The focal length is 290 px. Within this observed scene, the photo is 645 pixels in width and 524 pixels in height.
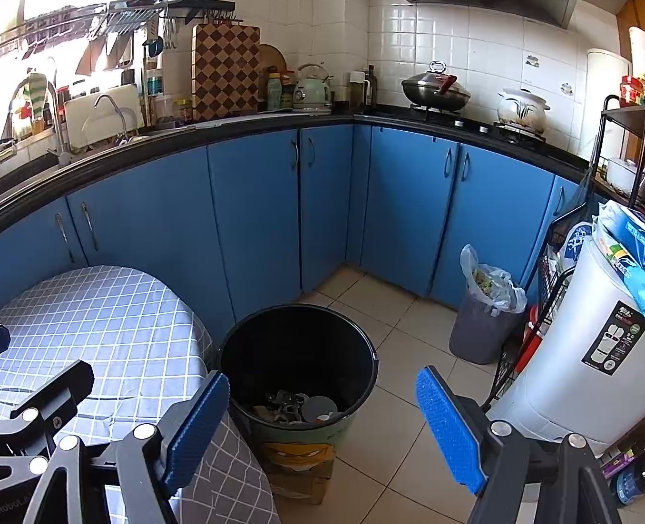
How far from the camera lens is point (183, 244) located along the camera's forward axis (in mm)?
719

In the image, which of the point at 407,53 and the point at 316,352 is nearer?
the point at 316,352

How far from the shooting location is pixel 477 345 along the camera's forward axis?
96.3 cm

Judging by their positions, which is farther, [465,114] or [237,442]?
[465,114]

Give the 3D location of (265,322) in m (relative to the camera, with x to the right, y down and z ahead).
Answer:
(-0.092, 0.097, 0.461)

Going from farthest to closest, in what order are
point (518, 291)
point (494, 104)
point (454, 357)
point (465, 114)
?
point (465, 114)
point (494, 104)
point (454, 357)
point (518, 291)

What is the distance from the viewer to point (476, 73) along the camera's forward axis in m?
1.157

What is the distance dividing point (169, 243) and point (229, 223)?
0.201 metres

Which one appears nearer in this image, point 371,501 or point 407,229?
point 371,501

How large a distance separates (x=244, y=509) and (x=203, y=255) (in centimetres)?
68.0

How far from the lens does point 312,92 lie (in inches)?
49.61

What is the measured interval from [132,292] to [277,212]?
66.2 cm

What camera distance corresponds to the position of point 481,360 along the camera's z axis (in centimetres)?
98.7

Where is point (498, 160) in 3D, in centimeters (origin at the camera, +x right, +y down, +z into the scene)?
(63.1, -38.5, 88.0)

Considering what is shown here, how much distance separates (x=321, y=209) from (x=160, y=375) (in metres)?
1.009

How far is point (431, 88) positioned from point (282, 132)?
710 mm

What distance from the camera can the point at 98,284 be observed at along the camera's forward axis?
0.392 metres

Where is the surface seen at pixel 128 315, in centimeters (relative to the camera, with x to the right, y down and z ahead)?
(-26.7, 6.6, 33.3)

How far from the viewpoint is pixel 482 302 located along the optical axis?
0.879m

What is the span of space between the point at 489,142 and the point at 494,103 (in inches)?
23.13

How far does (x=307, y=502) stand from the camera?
21.88 inches

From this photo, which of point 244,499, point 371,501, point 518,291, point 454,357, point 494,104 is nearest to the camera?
point 244,499

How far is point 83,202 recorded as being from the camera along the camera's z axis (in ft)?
1.488
